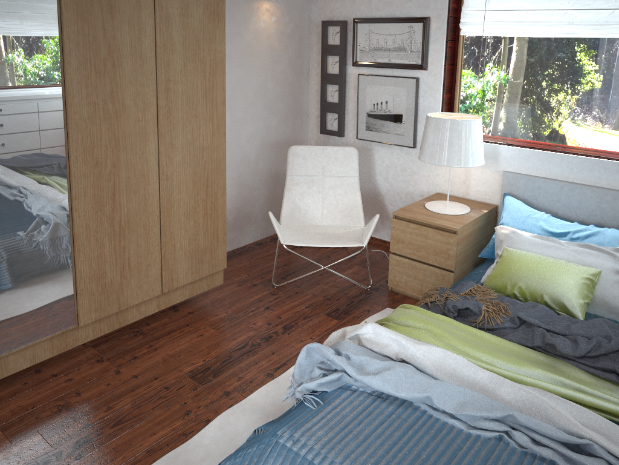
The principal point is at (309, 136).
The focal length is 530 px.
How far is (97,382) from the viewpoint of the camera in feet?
7.76

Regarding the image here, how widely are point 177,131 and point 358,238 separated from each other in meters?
1.34

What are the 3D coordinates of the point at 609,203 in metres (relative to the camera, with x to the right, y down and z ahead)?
(1.70, 0.38, 2.99)

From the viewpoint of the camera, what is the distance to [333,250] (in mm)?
3953

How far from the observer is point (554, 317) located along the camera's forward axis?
221 centimetres

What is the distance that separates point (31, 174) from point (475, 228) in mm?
2394

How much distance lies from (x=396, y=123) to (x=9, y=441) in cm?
283

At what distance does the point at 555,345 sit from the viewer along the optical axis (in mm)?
1982

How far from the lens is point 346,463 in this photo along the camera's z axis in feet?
5.10

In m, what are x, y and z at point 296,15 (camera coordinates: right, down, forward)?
(-0.10, -0.94, 4.12)

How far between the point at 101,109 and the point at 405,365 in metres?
1.64

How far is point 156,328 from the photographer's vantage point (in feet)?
9.25

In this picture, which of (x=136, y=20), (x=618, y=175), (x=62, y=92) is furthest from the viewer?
(x=618, y=175)

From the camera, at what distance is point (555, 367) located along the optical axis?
1.94 meters

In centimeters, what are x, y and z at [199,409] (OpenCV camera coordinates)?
(-46, 114, 221)

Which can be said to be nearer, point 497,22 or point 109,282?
point 109,282

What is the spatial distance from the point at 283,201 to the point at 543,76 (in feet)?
6.16

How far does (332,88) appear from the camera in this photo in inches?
164

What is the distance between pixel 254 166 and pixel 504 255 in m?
1.93

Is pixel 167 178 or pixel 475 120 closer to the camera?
pixel 167 178

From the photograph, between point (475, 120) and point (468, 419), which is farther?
point (475, 120)

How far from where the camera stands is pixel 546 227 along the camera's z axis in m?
2.95

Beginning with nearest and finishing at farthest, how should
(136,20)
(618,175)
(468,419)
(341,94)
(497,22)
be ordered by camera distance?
1. (468,419)
2. (136,20)
3. (618,175)
4. (497,22)
5. (341,94)
